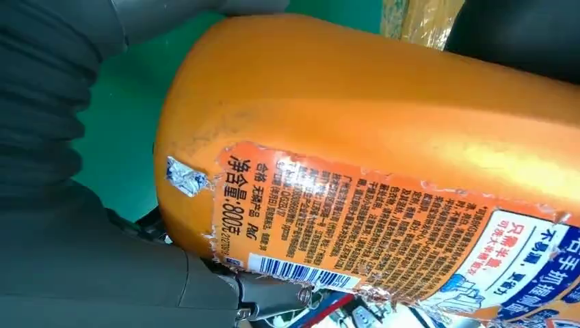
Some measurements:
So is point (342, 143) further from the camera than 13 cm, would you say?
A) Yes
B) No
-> B
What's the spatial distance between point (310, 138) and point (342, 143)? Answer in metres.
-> 0.007 m
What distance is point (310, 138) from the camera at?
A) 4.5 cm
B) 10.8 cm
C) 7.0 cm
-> C
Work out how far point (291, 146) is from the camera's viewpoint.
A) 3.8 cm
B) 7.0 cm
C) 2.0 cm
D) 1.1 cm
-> B
